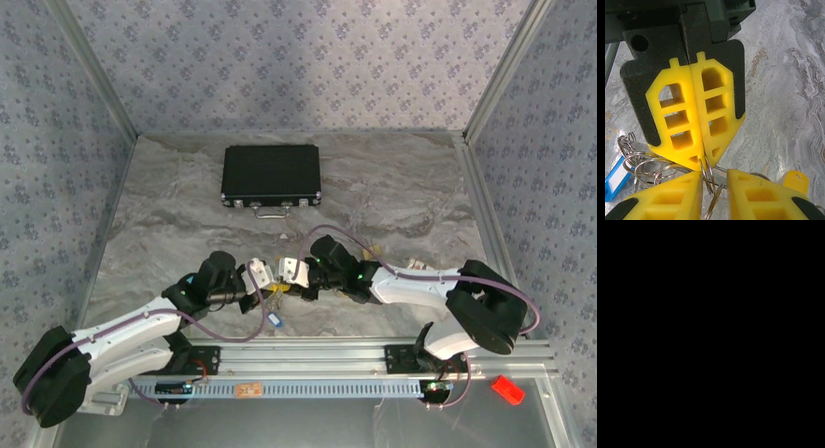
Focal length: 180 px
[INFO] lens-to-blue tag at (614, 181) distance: 156 mm
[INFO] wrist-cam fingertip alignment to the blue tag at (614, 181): 88 mm left; 51 mm down
